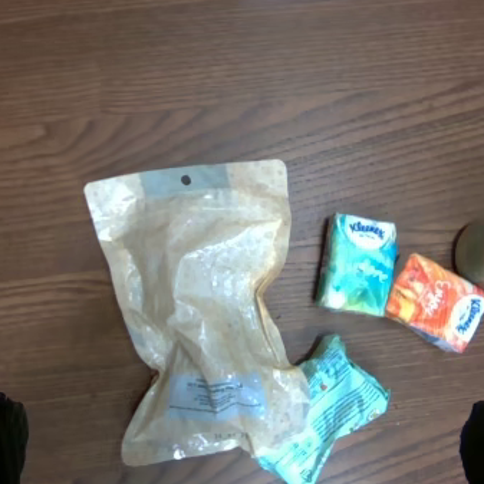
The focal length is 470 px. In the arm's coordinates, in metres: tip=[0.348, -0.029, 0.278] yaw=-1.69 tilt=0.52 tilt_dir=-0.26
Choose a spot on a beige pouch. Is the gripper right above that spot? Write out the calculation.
Beige pouch: at (203, 326)
Spot straight below the gripper: (211, 323)
Gap right in the picture ~ -0.006 m
Gap up in the picture ~ -0.002 m
Picture right, in the arm's axes = (cos(yaw), sin(yaw)) = (cos(-1.69), sin(-1.69)) = (-0.119, -0.993)
Picture up, in the arm's axes = (-sin(yaw), cos(yaw)) = (0.993, -0.119)
Move = gap right * picture right + gap up * picture up = -0.006 * (-0.119, -0.993) + (-0.002) * (0.993, -0.119) = (-0.001, 0.006) m
New position = tip + move = (0.348, -0.029) + (-0.001, 0.006) = (0.347, -0.023) m
Distance to move = sqrt((-0.001)**2 + 0.006**2) = 0.006 m
Lined up (within 0.02 m)? 0.006 < 0.02, so yes
